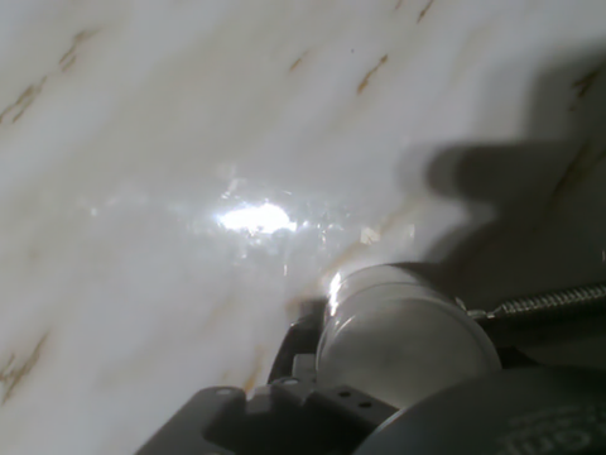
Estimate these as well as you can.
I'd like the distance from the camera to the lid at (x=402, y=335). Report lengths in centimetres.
18 centimetres.
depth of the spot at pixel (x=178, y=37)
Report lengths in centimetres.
28 centimetres from the camera.
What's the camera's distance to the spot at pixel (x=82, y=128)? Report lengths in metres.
Estimated at 0.28 metres.
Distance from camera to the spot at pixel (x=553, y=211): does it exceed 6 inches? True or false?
True.
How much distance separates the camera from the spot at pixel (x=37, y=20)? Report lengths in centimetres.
Depth: 28 centimetres.
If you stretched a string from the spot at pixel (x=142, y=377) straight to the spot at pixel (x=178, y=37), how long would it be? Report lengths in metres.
Around 0.17 metres, point to point.
